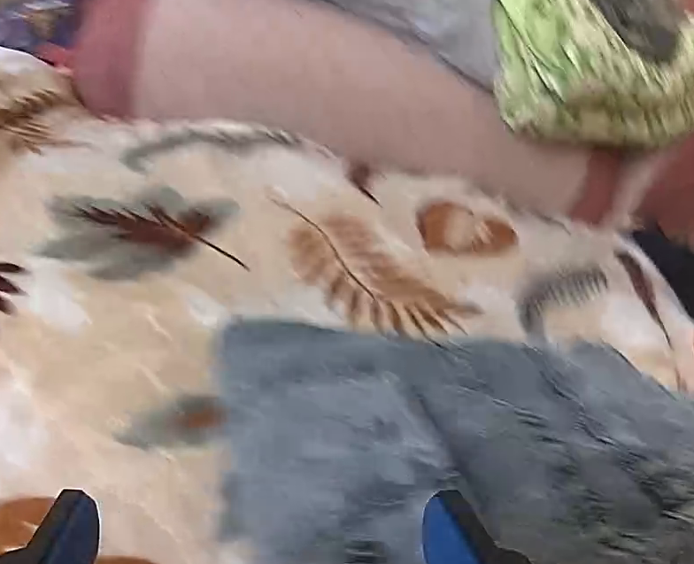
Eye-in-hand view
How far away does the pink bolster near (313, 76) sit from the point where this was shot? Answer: Roughly 61.6 cm
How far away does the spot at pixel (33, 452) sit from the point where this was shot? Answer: Roughly 20.8 cm
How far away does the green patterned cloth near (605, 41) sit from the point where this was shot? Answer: Roughly 56.6 cm
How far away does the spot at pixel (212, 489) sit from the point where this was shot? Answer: Roughly 23.1 cm
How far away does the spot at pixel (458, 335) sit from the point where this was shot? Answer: Roughly 40.1 cm
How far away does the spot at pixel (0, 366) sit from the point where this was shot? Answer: Roughly 23.8 cm
